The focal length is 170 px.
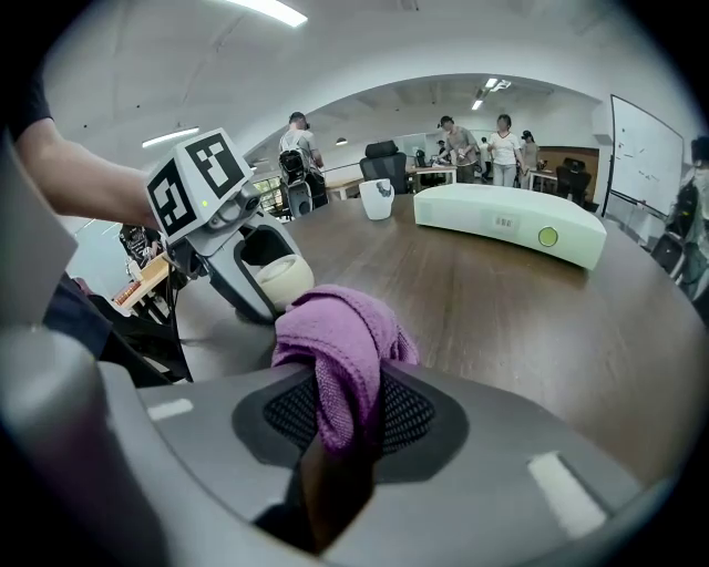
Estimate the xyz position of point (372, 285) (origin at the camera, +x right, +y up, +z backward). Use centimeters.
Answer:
(2.1, -1.2, -19.8)

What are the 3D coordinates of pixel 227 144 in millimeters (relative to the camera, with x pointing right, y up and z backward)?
(-123, 127, -112)

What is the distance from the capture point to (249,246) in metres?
0.198

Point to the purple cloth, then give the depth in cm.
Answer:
(341, 331), 8.5 cm

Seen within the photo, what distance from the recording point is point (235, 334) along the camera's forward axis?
0.169 metres

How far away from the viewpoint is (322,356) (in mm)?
79

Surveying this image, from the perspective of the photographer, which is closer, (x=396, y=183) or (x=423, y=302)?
(x=423, y=302)

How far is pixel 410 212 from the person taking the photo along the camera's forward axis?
0.418m

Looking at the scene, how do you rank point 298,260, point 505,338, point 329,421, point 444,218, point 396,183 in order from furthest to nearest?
1. point 396,183
2. point 444,218
3. point 298,260
4. point 505,338
5. point 329,421

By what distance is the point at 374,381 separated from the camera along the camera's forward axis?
0.272ft

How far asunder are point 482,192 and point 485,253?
152 millimetres

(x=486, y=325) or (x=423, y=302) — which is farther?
(x=423, y=302)

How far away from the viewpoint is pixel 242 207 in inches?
5.60

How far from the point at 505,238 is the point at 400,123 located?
5269 millimetres

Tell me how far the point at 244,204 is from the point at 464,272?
253 mm

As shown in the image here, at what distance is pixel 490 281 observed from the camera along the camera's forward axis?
0.157 meters

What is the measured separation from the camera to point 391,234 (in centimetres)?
31.4

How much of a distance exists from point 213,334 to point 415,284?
0.265 metres
